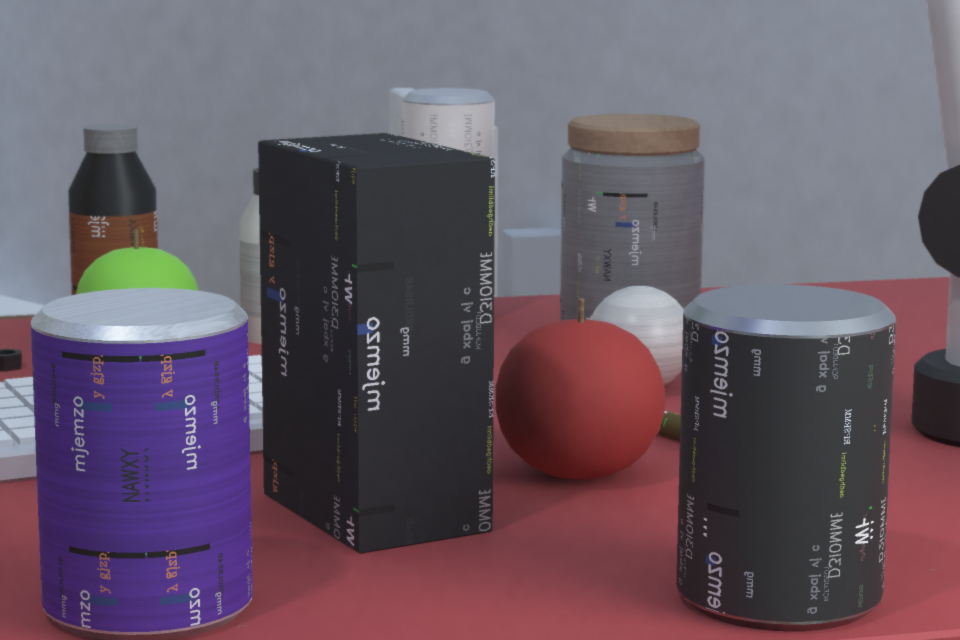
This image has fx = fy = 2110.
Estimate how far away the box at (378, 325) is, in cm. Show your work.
Physical span: about 17.2 cm
Edge pixels: (375, 133), (382, 549)
Span in the image = sqrt((382 - 375)^2 + (549 - 133)^2) = 416 px
Distance from the camera = focal length * physical span / span in the image = 2110 * 17.2 / 416 = 87.2 cm
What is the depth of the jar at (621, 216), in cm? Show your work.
Physical span: about 7.6 cm
Edge pixels: (561, 216), (702, 218)
Span in the image = sqrt((702 - 561)^2 + (218 - 216)^2) = 141 px
Distance from the camera = focal length * physical span / span in the image = 2110 * 7.6 / 141 = 113.7 cm
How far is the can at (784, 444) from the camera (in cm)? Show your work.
Physical span: about 12.5 cm
Edge pixels: (778, 630), (790, 285)
Span in the image = sqrt((790 - 778)^2 + (630 - 285)^2) = 345 px
Distance from the camera = focal length * physical span / span in the image = 2110 * 12.5 / 345 = 76.4 cm
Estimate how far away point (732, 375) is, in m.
0.72
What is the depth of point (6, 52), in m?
5.35
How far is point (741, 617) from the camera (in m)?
0.73
